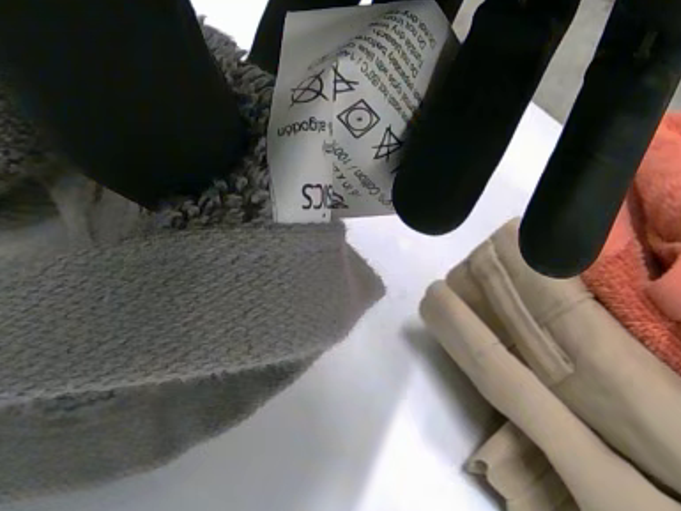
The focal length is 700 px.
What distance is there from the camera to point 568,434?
22.6 centimetres

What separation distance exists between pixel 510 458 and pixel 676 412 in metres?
0.054

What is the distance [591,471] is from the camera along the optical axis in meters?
0.222

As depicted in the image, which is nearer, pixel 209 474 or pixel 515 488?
pixel 209 474

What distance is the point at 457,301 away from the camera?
9.86 inches

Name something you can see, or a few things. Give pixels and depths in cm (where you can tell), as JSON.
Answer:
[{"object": "beige cloth", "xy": [634, 453], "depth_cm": 22.3}, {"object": "white care label", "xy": [351, 106]}, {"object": "towel", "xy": [52, 347]}]

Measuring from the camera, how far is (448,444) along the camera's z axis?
241mm

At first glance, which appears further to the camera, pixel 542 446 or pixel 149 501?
pixel 542 446

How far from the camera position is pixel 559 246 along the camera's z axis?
115 millimetres

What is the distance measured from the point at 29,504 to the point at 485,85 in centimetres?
13.5

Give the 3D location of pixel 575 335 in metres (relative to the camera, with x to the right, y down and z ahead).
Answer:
(0.078, 0.027, 0.232)

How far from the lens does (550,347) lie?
235mm

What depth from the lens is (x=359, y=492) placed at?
0.687 feet

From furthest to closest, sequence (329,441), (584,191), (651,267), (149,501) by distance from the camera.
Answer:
1. (651,267)
2. (329,441)
3. (149,501)
4. (584,191)

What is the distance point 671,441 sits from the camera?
0.711 ft

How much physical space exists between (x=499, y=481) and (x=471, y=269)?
0.074 metres

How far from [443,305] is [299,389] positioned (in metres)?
0.062

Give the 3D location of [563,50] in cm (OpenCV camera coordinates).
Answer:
(19.3, -17.7, 59.9)
